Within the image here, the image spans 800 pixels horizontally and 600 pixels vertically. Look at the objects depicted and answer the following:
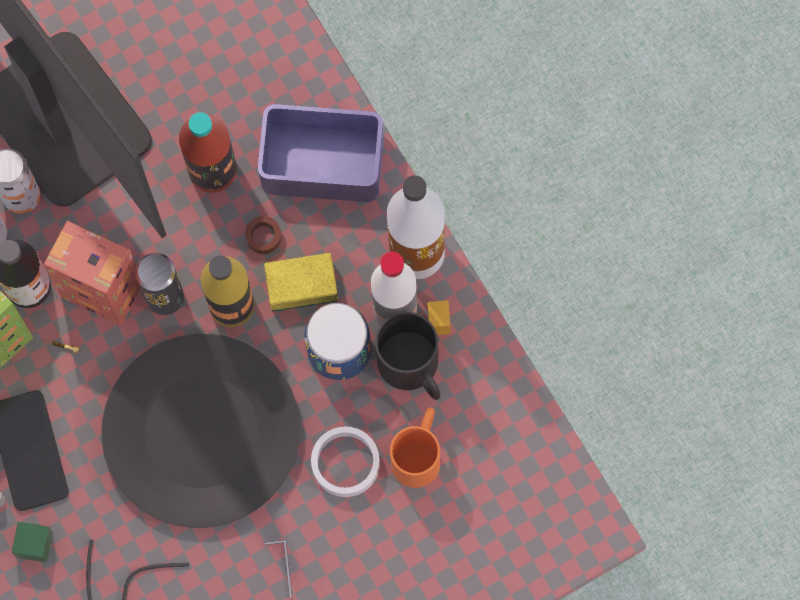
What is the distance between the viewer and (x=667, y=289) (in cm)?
437.8

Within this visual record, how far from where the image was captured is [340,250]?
366.8cm

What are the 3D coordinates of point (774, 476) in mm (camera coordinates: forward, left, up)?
(4293, -607, -286)

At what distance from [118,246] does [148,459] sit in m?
0.302

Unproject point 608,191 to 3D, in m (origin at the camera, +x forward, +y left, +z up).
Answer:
(4.425, -0.348, 0.181)

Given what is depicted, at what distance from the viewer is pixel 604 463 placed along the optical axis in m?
4.303

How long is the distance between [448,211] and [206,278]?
98.7 centimetres

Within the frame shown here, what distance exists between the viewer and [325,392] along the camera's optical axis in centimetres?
361.5

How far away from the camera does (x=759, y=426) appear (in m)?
4.315

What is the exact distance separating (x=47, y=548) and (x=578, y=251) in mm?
1219

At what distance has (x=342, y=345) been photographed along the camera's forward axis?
3530 millimetres

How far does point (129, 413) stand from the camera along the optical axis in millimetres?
3601

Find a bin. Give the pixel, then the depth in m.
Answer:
(321, 153), 3.702 m

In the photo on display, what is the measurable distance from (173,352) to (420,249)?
0.378m

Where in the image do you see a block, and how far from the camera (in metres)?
(32,542), 3.524 metres

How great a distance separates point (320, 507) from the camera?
11.722 feet
